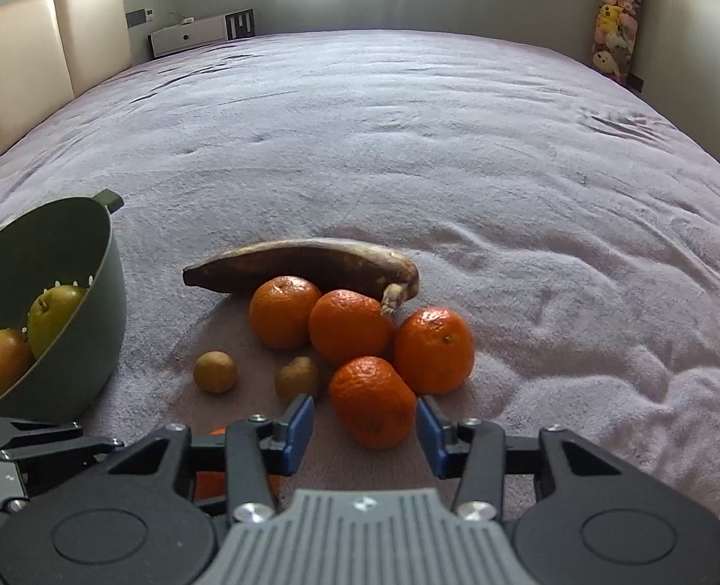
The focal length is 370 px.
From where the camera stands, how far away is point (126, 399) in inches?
8.02

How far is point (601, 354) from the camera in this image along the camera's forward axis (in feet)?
0.689

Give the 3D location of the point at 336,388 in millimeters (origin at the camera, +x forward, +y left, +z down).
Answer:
(173, 11, 45)

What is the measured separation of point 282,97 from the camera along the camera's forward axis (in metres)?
0.591

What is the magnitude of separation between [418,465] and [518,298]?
0.135m

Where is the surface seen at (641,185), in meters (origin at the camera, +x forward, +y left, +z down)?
(0.370, -0.352, -0.140)

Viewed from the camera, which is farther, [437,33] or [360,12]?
[360,12]

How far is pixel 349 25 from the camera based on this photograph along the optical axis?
1761 millimetres

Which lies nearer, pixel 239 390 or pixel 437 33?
pixel 239 390

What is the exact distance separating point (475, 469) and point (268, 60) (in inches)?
42.39

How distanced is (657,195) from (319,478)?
484mm

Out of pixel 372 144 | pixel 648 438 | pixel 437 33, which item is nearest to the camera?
pixel 648 438

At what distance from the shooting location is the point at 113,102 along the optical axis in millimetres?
811

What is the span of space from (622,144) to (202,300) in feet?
2.051

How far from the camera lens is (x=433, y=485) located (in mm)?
166

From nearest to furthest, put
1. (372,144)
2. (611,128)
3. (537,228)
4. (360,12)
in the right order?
(537,228), (372,144), (611,128), (360,12)

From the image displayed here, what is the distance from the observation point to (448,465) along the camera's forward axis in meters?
0.094

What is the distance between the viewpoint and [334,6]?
168.6cm

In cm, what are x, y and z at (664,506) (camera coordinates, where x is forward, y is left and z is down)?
(4.4, -5.5, 3.7)

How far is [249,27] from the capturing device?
5.673ft

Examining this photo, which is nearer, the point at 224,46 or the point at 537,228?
the point at 537,228

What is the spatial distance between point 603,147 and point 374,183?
1.217ft

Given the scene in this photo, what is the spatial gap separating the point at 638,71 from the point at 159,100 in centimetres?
241.7
